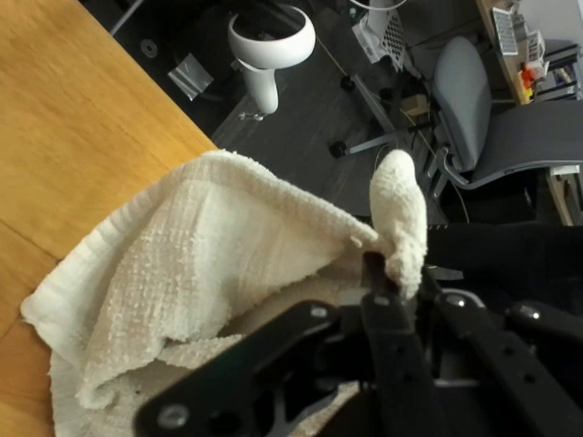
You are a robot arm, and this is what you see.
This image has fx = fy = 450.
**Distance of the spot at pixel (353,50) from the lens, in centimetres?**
Approximately 212.6 cm.

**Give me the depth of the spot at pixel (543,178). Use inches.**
Approximately 87.7 in.

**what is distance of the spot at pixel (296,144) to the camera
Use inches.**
Approximately 68.2 in.

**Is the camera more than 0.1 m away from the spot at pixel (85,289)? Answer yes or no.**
Yes.

